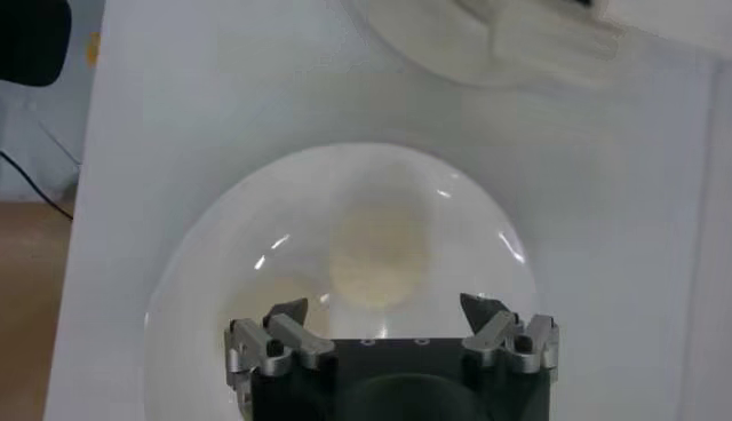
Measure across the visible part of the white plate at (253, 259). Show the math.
Physical size ≈ 27.7 cm
Edge pixels: (145, 328), (497, 205)
Size in the image = sqrt((497 - 145)^2 + (328 - 205)^2) = 373 px
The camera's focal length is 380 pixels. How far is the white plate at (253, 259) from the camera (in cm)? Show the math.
Depth = focal length * physical size / size in the image = 380 * 27.7 / 373 = 28.2 cm
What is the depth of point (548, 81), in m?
0.360
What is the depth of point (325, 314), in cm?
29.5
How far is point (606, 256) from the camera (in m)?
0.381
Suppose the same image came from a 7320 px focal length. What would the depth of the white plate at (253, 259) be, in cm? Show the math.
Depth = focal length * physical size / size in the image = 7320 * 27.7 / 373 = 543.6 cm
